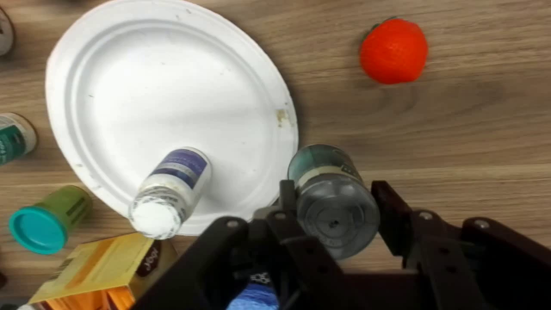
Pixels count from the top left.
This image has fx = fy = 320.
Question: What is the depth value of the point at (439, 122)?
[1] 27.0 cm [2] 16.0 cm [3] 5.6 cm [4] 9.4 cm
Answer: 1

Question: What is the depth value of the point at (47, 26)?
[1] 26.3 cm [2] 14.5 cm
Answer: 1

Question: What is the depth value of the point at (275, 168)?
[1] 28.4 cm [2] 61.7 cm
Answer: 1

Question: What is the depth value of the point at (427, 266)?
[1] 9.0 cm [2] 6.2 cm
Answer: 1

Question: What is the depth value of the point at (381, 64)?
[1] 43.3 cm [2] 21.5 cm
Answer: 2

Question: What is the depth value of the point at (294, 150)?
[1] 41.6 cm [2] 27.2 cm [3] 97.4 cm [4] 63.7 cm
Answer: 2

